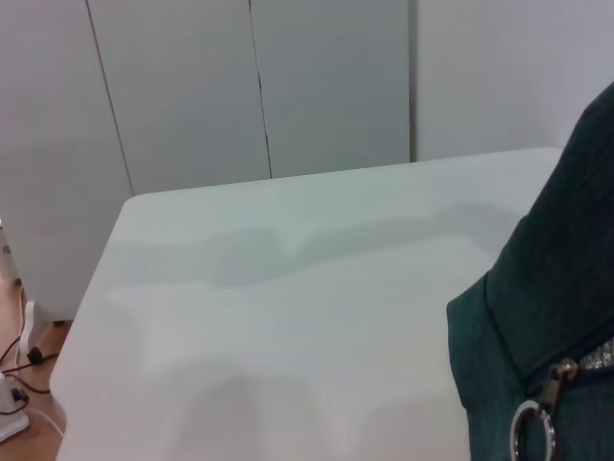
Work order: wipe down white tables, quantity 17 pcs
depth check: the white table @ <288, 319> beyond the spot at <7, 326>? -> no
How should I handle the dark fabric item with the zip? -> Grip the fabric gently and avoid yanking on the zip or its ring.
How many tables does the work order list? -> 17 pcs
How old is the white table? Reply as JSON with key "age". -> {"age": "can't tell from the photo"}
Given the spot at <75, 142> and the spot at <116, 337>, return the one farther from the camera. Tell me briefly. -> The spot at <75, 142> is the more distant one.
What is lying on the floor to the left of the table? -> Some cables
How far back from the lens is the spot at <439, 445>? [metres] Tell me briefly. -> Maybe 0.36 m.
